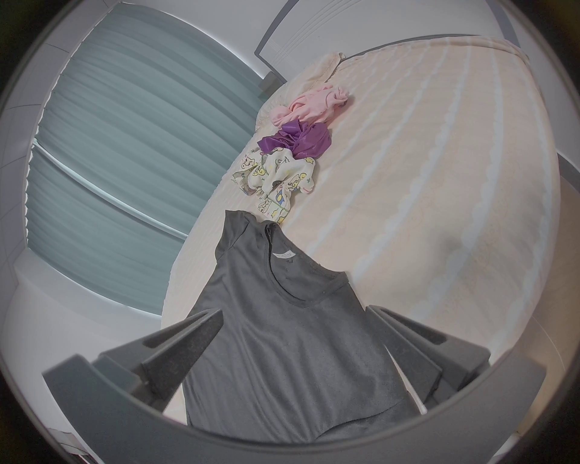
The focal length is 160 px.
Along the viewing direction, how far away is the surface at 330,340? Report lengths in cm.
14.4 centimetres
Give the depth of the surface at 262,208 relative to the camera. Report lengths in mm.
375 millimetres
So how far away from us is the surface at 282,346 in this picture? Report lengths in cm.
18.0 centimetres
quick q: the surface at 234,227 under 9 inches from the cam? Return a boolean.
False
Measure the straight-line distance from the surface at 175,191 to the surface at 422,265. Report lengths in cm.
178.1 centimetres
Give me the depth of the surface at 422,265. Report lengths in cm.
11.7 centimetres
